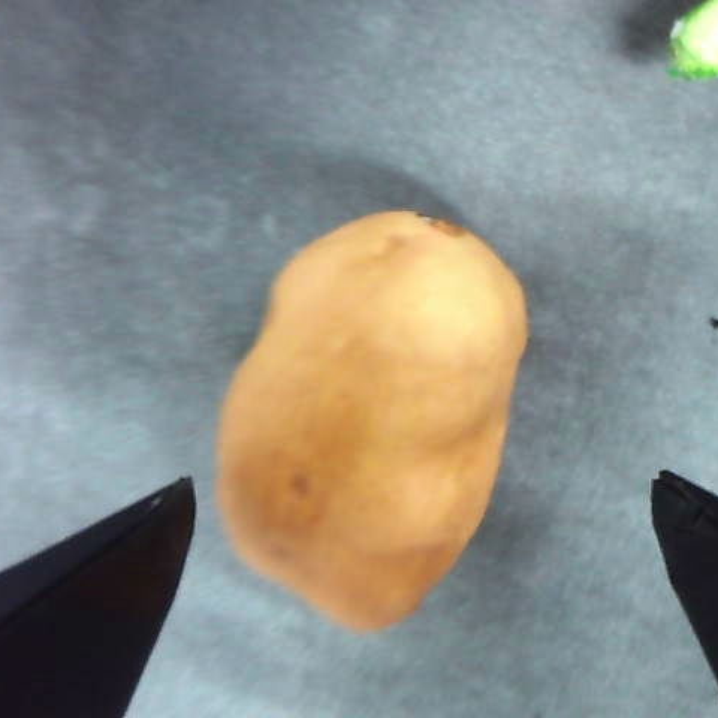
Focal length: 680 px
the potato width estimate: 6.2 cm
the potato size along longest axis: 8.7 cm
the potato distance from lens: 13.2 cm
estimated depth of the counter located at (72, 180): 20.1 cm
